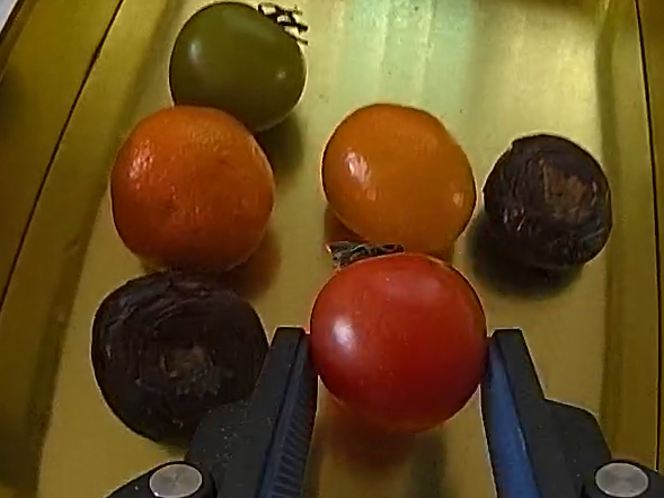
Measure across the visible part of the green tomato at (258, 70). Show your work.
True span ≈ 3.6 cm
Opposite edges: (176, 40), (303, 87)
Apparent span = sqrt((303 - 176)^2 + (87 - 40)^2) = 135 px
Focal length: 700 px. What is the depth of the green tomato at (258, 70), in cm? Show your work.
Depth = focal length * true span / apparent span = 700 * 3.6 / 135 = 18.7 cm
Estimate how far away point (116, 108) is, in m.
0.195
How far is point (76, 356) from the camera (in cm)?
15.9
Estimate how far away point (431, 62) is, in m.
0.215
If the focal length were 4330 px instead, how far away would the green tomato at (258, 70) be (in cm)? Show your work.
Depth = focal length * true span / apparent span = 4330 * 3.6 / 135 = 115.5 cm
